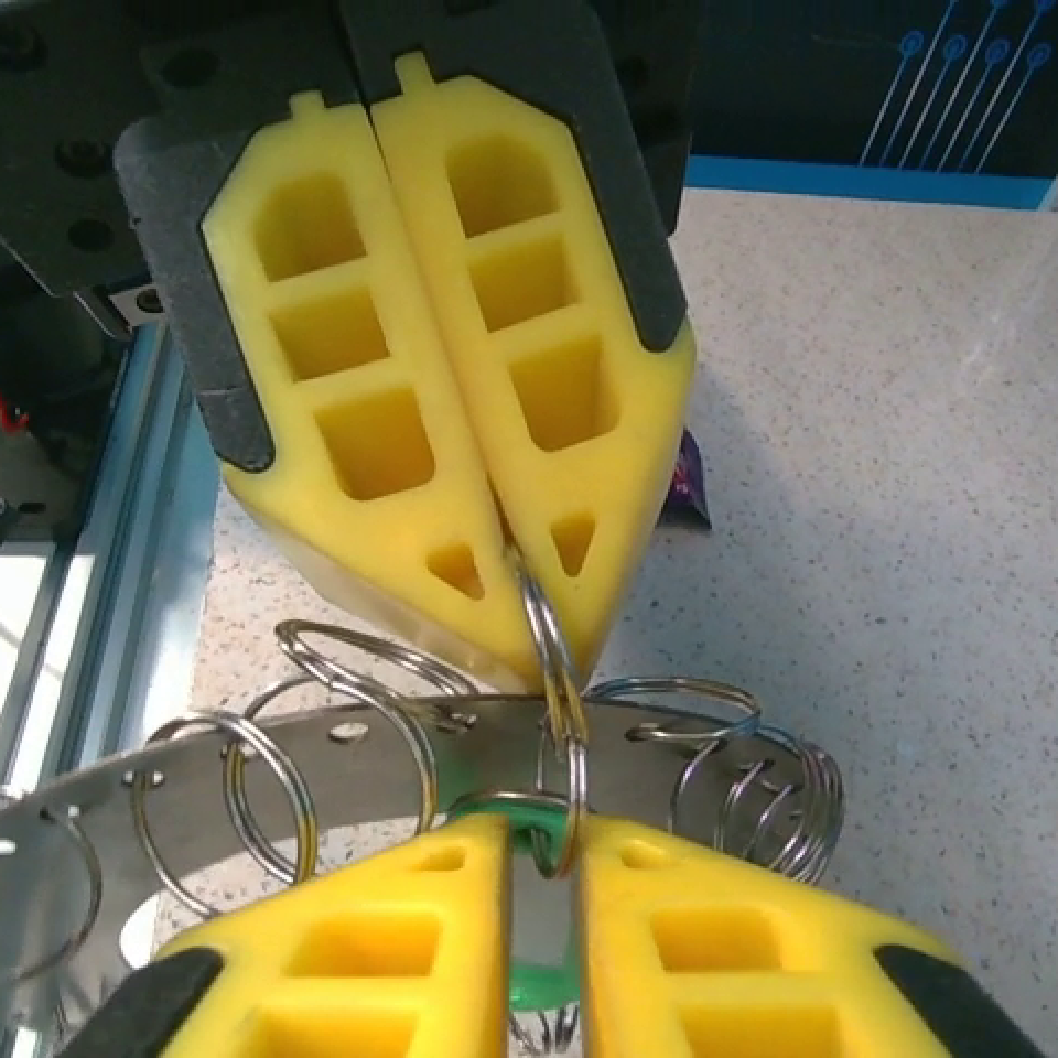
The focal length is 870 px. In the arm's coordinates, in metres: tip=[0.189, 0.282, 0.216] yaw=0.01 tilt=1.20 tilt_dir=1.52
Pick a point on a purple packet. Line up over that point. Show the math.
Purple packet: pixel (686, 505)
Where the gripper would land: (541, 862)
Gap right in the image ≈ 0.103 m
Gap up in the image ≈ 0.255 m
Image right, in the arm's axes = (cos(yaw), sin(yaw)) = (cos(0.01), sin(0.01)) = (1.000, 0.010)
Image up, in the arm's axes = (-sin(yaw), cos(yaw)) = (-0.010, 1.000)
Move = gap right · image right + gap up · image up = 0.103 · (1.000, 0.010) + 0.255 · (-0.010, 1.000) = (0.100, 0.256) m
Goal = tip + move = (0.189, 0.282) + (0.100, 0.256) = (0.289, 0.538) m
Distance to move = √(0.100² + 0.256²) = 0.275 m
Lined up already (within 0.02 m)? 0.275 ≥ 0.02, so no
